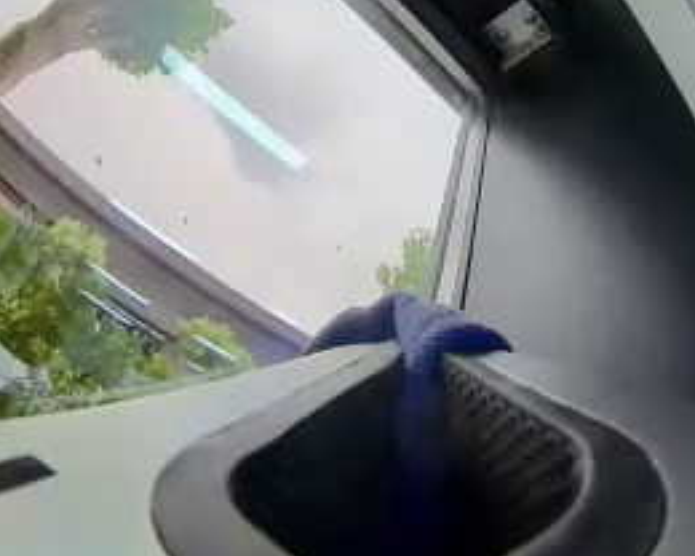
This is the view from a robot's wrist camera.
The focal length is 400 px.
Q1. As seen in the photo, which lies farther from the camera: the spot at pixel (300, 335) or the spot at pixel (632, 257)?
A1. the spot at pixel (300, 335)

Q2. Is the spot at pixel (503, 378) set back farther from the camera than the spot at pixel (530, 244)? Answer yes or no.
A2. no

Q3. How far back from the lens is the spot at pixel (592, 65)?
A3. Roughly 0.177 m from the viewpoint.

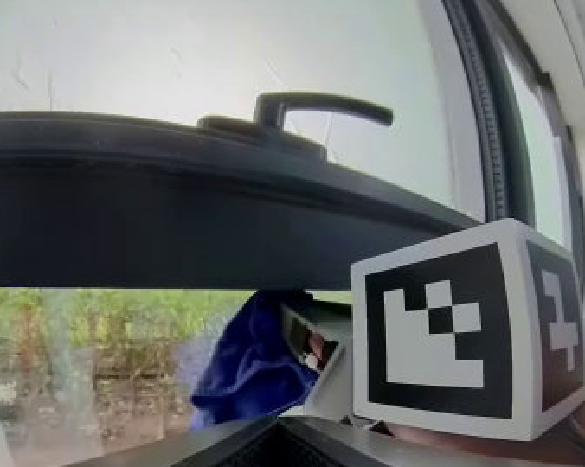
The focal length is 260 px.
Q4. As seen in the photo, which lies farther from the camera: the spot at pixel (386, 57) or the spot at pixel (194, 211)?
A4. the spot at pixel (386, 57)

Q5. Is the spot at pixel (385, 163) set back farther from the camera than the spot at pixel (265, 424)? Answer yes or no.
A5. yes

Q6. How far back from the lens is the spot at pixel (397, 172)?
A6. Roughly 0.362 m from the viewpoint.

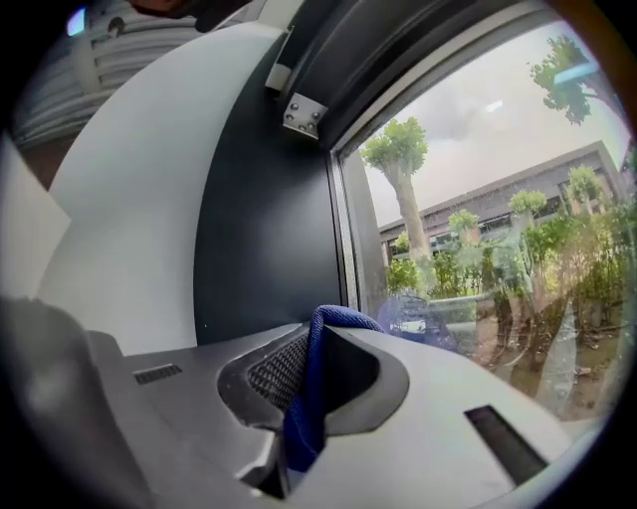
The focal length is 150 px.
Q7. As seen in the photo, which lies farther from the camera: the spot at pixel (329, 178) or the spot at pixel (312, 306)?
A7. the spot at pixel (329, 178)

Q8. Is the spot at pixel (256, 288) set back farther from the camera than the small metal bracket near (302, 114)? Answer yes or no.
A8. no

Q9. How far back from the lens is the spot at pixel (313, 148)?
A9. Roughly 0.147 m from the viewpoint.

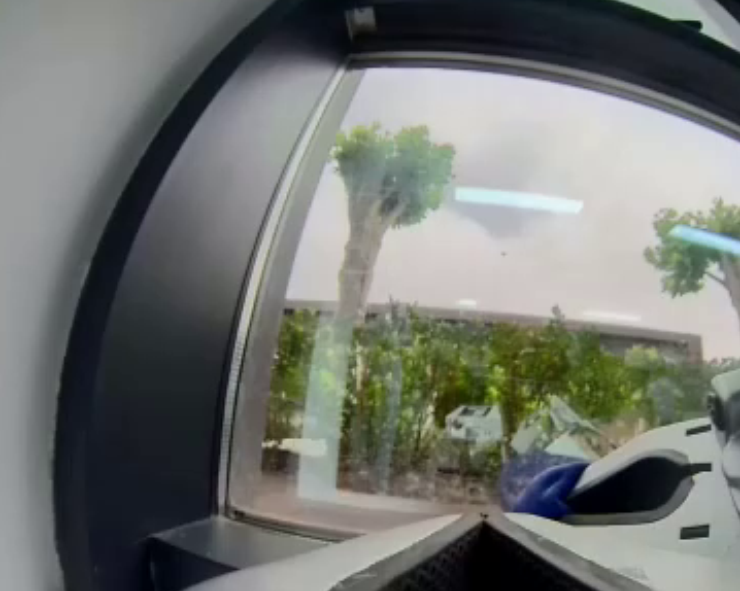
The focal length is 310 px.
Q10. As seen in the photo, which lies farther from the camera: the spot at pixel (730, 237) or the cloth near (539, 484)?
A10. the spot at pixel (730, 237)

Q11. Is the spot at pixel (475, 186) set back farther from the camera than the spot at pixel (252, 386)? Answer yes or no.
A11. yes

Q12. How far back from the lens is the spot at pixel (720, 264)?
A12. Roughly 0.225 m from the viewpoint.

